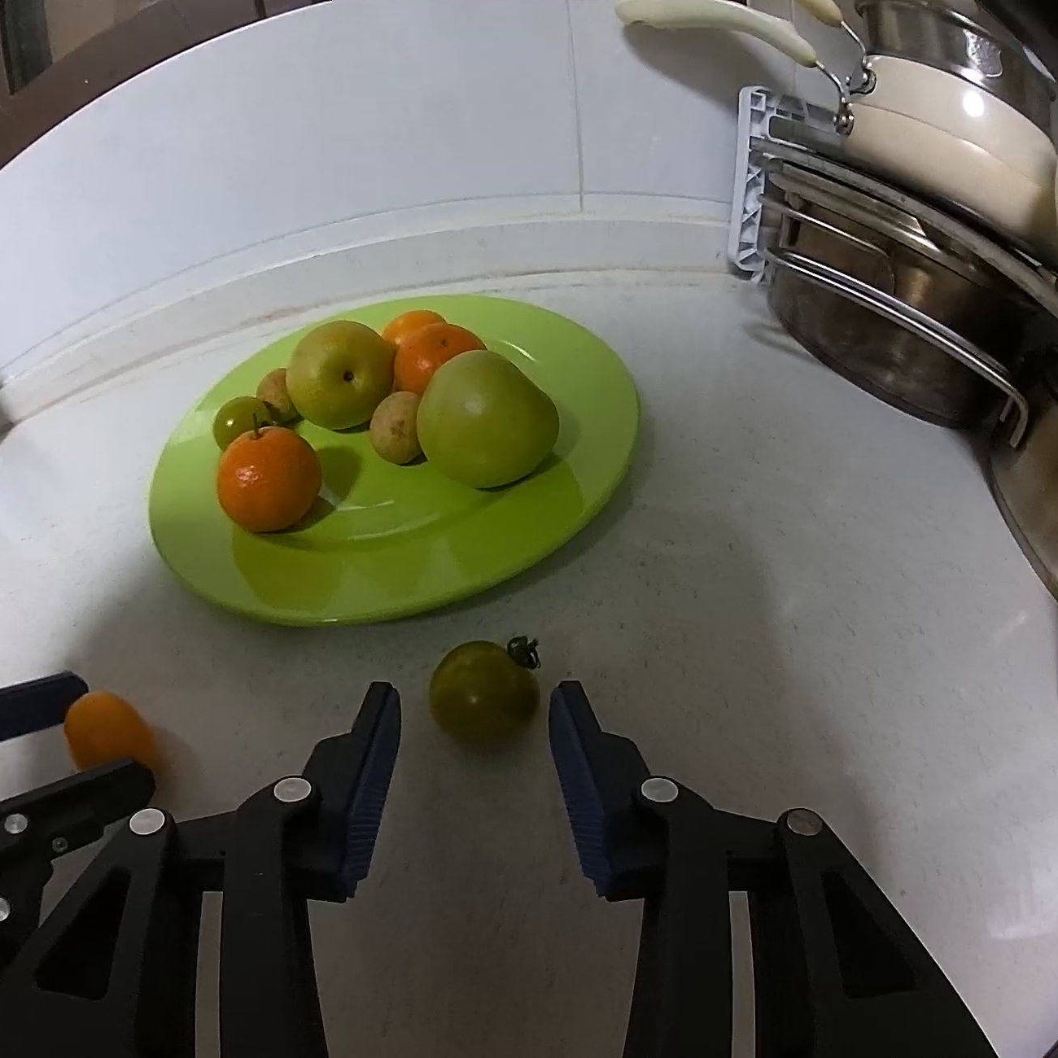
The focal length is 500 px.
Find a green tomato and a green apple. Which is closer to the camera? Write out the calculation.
Green tomato: at (238, 417), depth ≈ 20.0 cm
Green apple: at (487, 424), depth ≈ 15.6 cm
Compare the depths: 15.6 < 20.0
Closer to the camera: green apple
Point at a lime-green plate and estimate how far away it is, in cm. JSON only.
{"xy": [392, 541], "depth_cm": 17.3}
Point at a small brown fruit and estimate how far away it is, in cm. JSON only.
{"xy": [392, 431], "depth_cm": 18.4}
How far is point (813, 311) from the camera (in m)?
0.224
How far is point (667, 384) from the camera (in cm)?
23.1
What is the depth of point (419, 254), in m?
0.317
